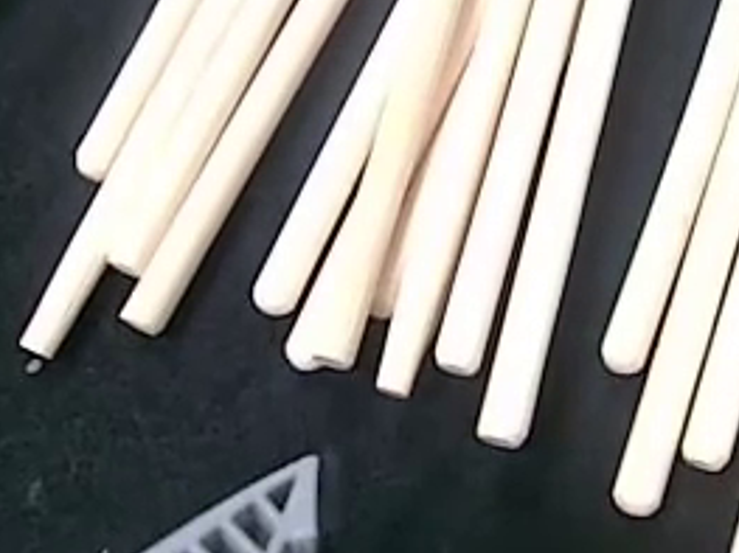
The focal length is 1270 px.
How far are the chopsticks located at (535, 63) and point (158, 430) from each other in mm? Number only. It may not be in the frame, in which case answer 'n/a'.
73

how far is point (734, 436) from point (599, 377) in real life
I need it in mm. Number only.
19

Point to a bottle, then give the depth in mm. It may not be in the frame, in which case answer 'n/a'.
n/a

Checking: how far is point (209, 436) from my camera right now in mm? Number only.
170

